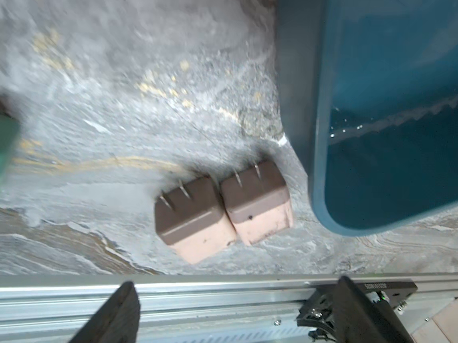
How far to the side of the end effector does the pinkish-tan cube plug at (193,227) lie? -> left 2.7 cm
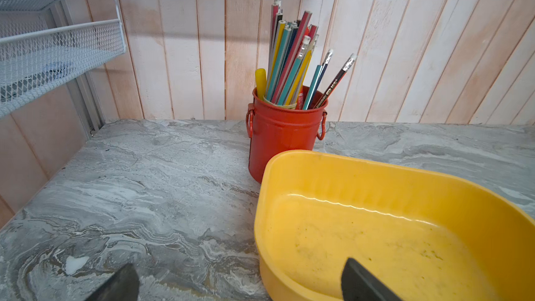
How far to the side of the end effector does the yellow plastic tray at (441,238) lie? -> right 22.7 cm
